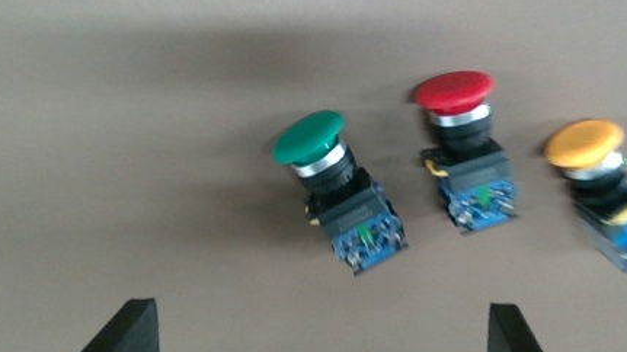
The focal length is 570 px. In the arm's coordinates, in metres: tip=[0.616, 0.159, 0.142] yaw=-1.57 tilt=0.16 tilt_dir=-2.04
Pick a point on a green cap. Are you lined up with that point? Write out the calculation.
Green cap: at (306, 143)
Where the gripper would land: (308, 191)
Gap right in the picture ≈ 0.000 m
Gap up in the picture ≈ 0.026 m
Picture right, in the arm's axes = (cos(yaw), sin(yaw)) = (cos(-1.57), sin(-1.57)) = (0.001, -1.000)
Picture up, in the arm's axes = (-sin(yaw), cos(yaw)) = (1.000, 0.001)
Move = gap right · picture right + gap up · picture up = 0.000 · (0.001, -1.000) + 0.026 · (1.000, 0.001) = (0.026, 0.000) m
Goal = tip + move = (0.616, 0.159) + (0.026, 0.000) = (0.642, 0.159) m
Length of the move = √(0.026² + 0.000²) = 0.026 m
Lined up (within 0.02 m)? 0.026 ≥ 0.02, so no
